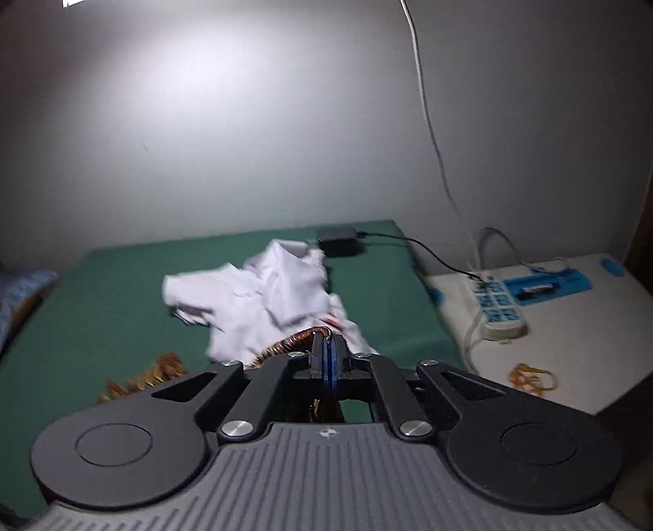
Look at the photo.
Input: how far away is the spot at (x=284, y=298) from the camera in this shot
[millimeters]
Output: 342 mm
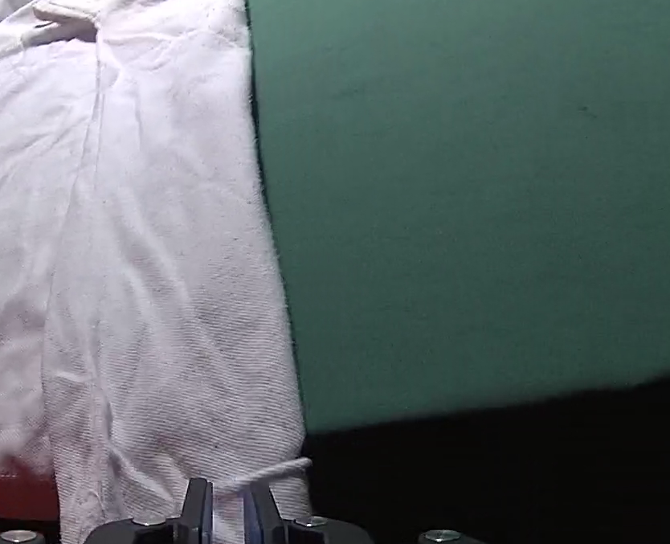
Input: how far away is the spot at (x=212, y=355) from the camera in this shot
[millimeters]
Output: 213 mm
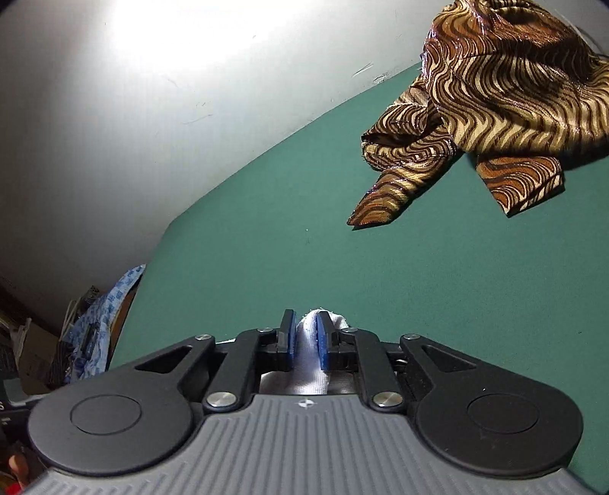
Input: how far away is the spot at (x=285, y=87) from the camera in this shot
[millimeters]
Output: 455 mm
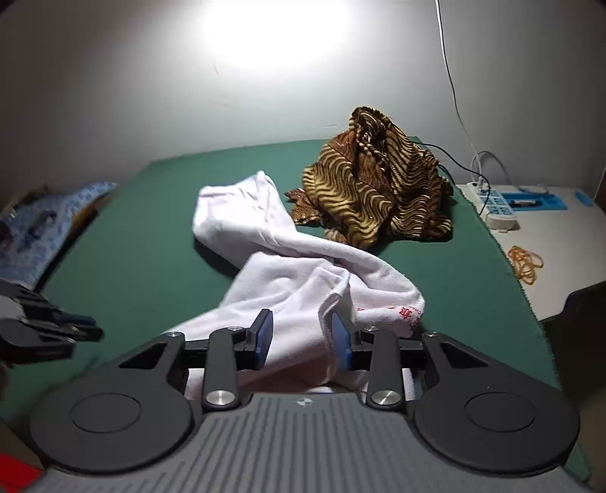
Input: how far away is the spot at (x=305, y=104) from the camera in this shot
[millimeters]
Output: 655 mm
